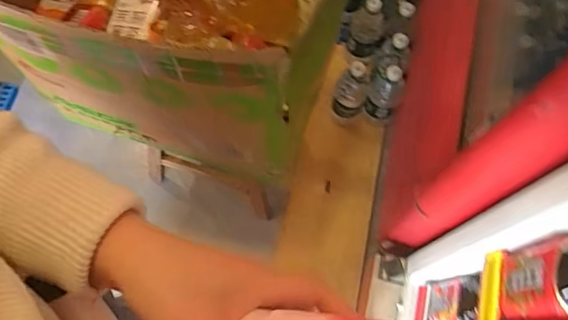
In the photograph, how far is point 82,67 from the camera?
600 mm

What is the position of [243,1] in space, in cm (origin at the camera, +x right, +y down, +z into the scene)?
(-5.0, -19.5, 59.8)

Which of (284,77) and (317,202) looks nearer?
(284,77)

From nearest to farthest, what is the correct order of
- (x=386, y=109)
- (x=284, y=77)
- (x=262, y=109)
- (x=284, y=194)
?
(x=284, y=77) → (x=262, y=109) → (x=284, y=194) → (x=386, y=109)

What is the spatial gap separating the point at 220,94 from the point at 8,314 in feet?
1.229

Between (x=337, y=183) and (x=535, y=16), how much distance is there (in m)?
0.644

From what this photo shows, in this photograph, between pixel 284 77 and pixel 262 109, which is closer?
pixel 284 77

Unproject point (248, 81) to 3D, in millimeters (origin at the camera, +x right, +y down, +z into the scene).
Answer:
(-40, -87, 543)

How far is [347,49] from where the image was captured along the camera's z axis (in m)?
1.376

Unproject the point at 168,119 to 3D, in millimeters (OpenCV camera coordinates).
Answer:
(-164, -57, 691)

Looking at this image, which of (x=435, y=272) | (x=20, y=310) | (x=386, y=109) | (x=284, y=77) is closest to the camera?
(x=20, y=310)

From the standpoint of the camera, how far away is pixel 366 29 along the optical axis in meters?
1.314

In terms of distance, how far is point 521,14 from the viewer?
3.981ft

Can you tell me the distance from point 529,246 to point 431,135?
0.807 metres

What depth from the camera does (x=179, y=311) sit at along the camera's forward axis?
0.887ft

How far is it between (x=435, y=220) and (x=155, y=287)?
0.693 meters

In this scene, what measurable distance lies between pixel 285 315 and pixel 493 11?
1.220 metres

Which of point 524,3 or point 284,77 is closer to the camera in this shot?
point 284,77

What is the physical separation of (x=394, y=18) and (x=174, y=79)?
0.851 meters

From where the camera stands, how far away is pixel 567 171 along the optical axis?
0.515 m

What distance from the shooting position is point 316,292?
298 millimetres

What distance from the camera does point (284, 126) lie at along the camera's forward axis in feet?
2.086

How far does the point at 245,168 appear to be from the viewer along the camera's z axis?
820 mm
